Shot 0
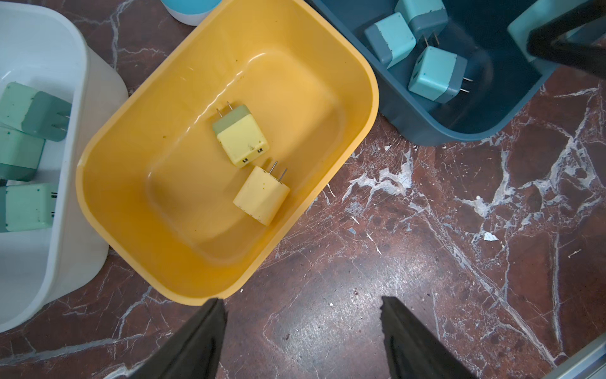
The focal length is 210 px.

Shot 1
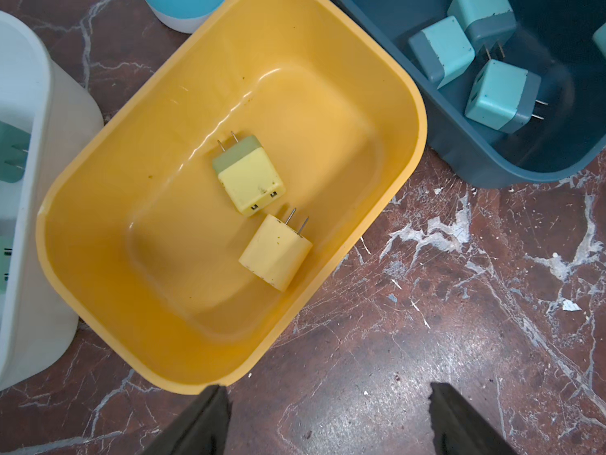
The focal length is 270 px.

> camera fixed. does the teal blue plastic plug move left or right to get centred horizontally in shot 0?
left
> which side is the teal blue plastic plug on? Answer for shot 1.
right
